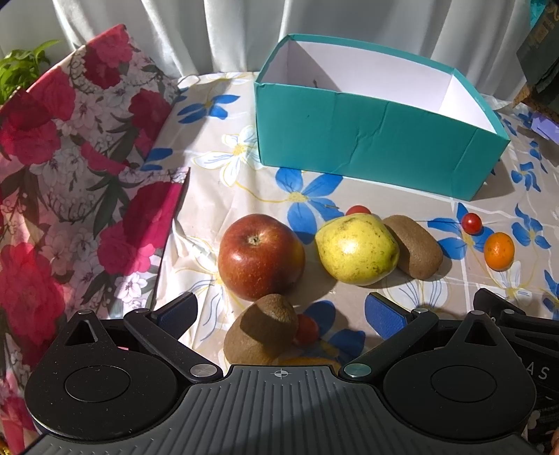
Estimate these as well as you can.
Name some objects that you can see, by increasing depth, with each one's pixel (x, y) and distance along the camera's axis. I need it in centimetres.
- brown kiwi: [266, 329], 16.3 cm
- red apple: [259, 256], 18.4 cm
- red cherry tomato: [307, 333], 18.7 cm
- yellow green pear: [358, 249], 18.8 cm
- brown kiwi: [421, 256], 20.5 cm
- teal cardboard box: [344, 107], 22.1 cm
- red cherry tomato: [471, 223], 24.3 cm
- red cherry tomato: [356, 209], 24.9 cm

